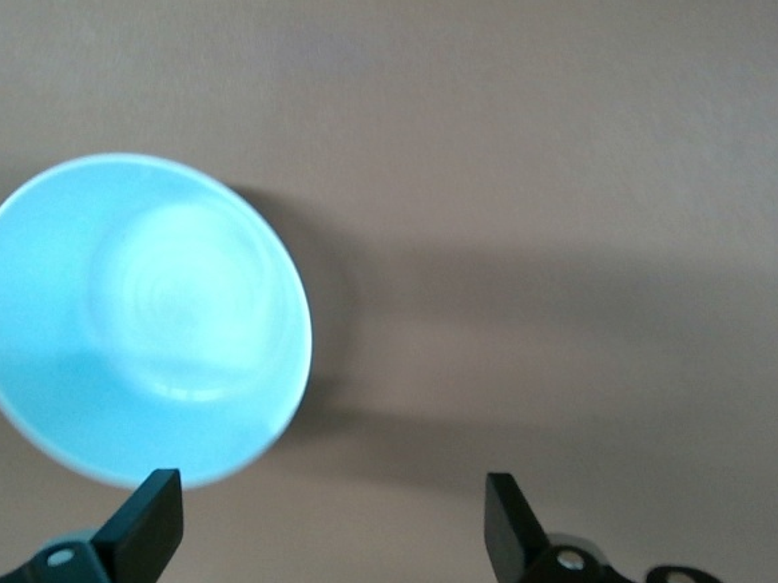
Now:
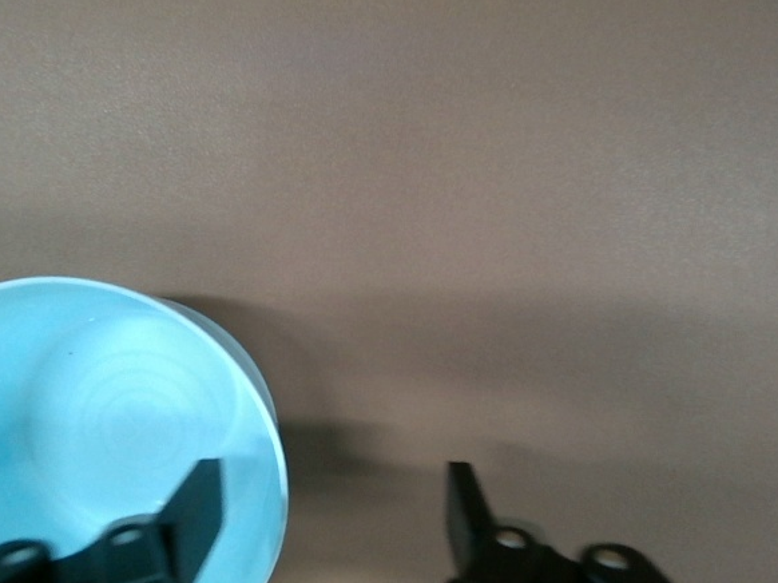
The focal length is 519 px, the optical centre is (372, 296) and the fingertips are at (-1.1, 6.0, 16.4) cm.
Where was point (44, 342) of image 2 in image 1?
[104, 224]
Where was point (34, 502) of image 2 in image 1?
[101, 368]
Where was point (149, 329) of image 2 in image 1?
[195, 213]
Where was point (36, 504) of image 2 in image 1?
[104, 370]
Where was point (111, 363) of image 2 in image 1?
[161, 243]
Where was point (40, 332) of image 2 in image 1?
[103, 212]
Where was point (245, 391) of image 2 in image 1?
[276, 273]
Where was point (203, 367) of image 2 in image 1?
[242, 250]
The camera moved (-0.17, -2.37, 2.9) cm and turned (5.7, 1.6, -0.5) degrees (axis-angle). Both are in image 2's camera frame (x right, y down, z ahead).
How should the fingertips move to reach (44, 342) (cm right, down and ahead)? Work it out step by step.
Match in image 1: (104, 224)
Lens distortion: small
Without the rotation = (104, 224) rotated by (-5.7, -1.6, 0.5) degrees = (88, 273)
Shift in y = 273 - 342 = -69 px
Pixels from centre = 273 - 296 = -23 px
Depth = (focal length * move down - pixels from centre * move ahead) / shift = (519 * (-2.37) - (-23) * 2.9) / (-69) = (-1230.03 - (-66.7)) / (-69) = -1163.33 / (-69) = 16.9 cm
Right of the camera = (x - centre x) * depth / focal length = (44 - 372) * 16.9 / 519 = -10.7 cm
Down from the camera = (y - centre y) * depth / focal length = (342 - 296) * 16.9 / 519 = 1.5 cm
Offset = (right, down, depth) - fingertips = (-10.7, 1.5, 16.9) - (-1.1, 6.0, 16.4) = (-9.6, -4.5, 0.5) cm
Would the fingertips close on that exact spot? no
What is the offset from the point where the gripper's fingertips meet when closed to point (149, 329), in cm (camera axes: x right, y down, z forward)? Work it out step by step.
Match in image 1: (195, 213)
Lens distortion: small
Without the rotation = (195, 213) rotated by (-5.7, -1.6, 0.5) degrees = (181, 263)
Shift in y = 263 - 329 = -66 px
Pixels from centre = 263 - 296 = -33 px
Depth = (focal length * move down - pixels from centre * move ahead) / shift = (519 * (-2.37) - (-33) * 2.9) / (-66) = (-1230.03 - (-95.7)) / (-66) = -1134.33 / (-66) = 17.2 cm
Right of the camera = (x - centre x) * depth / focal length = (149 - 372) * 17.2 / 519 = -7.4 cm
Down from the camera = (y - centre y) * depth / focal length = (329 - 296) * 17.2 / 519 = 1.1 cm
Offset = (right, down, depth) - fingertips = (-7.4, 1.1, 17.2) - (-1.1, 6.0, 16.4) = (-6.3, -4.9, 0.8) cm
Would the fingertips close on that exact spot? no
